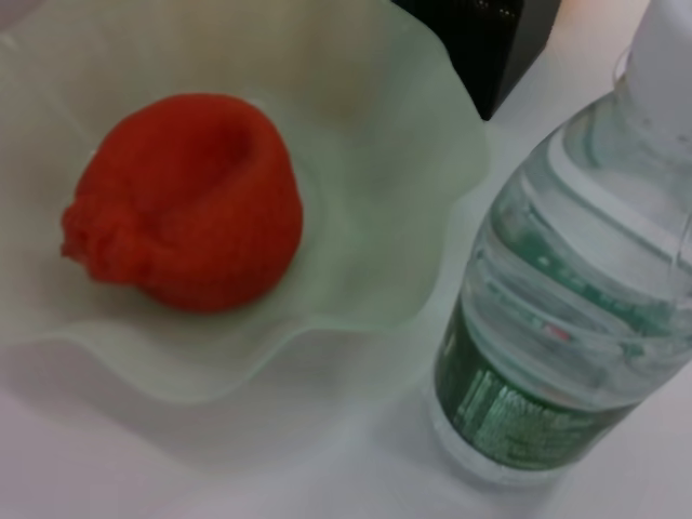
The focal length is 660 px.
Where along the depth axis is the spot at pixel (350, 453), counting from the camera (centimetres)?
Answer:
About 24.6 cm from the camera.
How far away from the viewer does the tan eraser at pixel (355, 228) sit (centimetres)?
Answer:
I can't see the tan eraser here.
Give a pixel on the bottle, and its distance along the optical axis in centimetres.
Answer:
(563, 324), 15.2 cm
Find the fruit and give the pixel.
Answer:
(183, 205)
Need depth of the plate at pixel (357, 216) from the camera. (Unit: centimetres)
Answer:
Somewhere near 30.5 cm.
